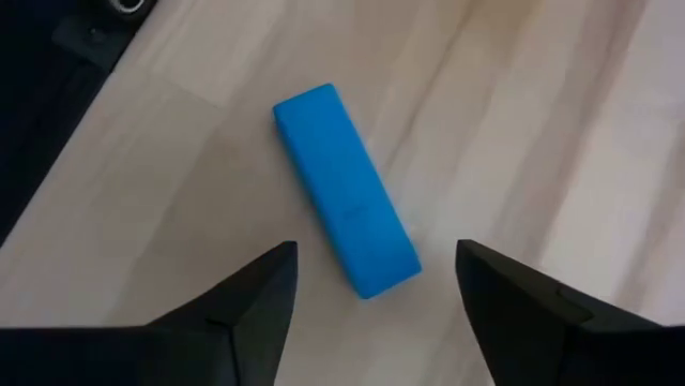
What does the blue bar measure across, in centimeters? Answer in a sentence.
It measures about 2.5 cm.

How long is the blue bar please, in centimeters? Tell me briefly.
About 7.4 cm, I think.

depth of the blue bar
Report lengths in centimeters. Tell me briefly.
12.1 cm.

